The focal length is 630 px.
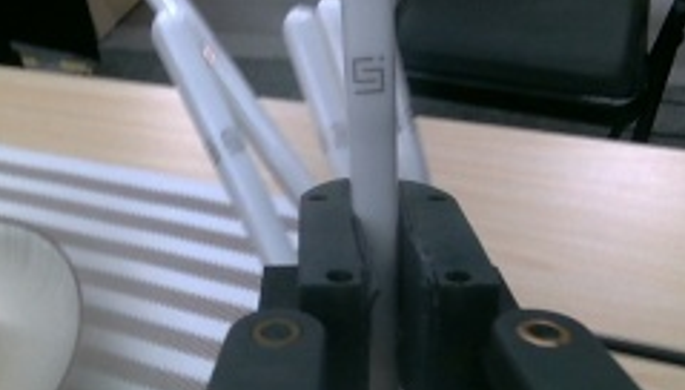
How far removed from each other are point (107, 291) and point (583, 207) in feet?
0.89

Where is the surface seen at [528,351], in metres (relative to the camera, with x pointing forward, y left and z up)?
(0.068, -0.020, -0.017)

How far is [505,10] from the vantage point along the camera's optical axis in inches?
38.82

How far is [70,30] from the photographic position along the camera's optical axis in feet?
4.77

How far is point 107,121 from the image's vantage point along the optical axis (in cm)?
45.2

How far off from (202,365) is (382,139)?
0.24m

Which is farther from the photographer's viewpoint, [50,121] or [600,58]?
[600,58]

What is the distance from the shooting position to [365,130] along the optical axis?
88mm

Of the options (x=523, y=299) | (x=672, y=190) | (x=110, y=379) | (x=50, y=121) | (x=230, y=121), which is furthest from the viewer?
(x=50, y=121)

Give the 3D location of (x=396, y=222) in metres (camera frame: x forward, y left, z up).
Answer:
(0.092, -0.008, -0.004)

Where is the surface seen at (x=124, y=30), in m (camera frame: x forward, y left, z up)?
(1.930, 0.688, 0.520)

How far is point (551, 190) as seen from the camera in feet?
1.22

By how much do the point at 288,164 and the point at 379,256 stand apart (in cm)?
4.6

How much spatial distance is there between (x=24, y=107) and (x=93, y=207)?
5.82 inches

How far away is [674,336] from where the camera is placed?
29.8 centimetres

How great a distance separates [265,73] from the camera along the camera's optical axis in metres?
1.71

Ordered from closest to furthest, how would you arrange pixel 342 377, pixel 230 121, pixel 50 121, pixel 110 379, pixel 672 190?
pixel 342 377
pixel 230 121
pixel 110 379
pixel 672 190
pixel 50 121

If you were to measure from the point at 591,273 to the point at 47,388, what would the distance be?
272 mm

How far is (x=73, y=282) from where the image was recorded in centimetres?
29.8

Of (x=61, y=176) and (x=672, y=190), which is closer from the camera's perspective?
(x=672, y=190)

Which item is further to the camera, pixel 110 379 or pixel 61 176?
pixel 61 176

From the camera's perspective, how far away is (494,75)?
0.89m
